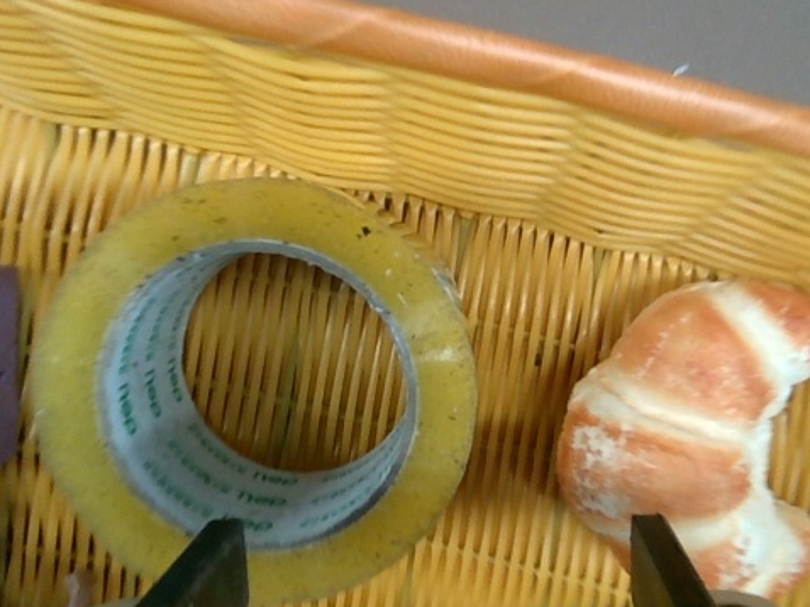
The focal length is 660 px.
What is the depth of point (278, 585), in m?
0.171
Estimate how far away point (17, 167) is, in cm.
20.2
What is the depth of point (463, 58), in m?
0.139
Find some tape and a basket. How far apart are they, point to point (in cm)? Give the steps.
Tape: pixel (143, 470), depth ≈ 17.5 cm
Basket: pixel (575, 183), depth ≈ 17.8 cm
Difference across the image ≈ 14.0 cm
Depth difference = 17.8 - 17.5 = 0.3 cm
Distance = sqrt(difference across the image^2 + depth difference^2) = sqrt(14.0^2 + 0.3^2) = 14.0 cm
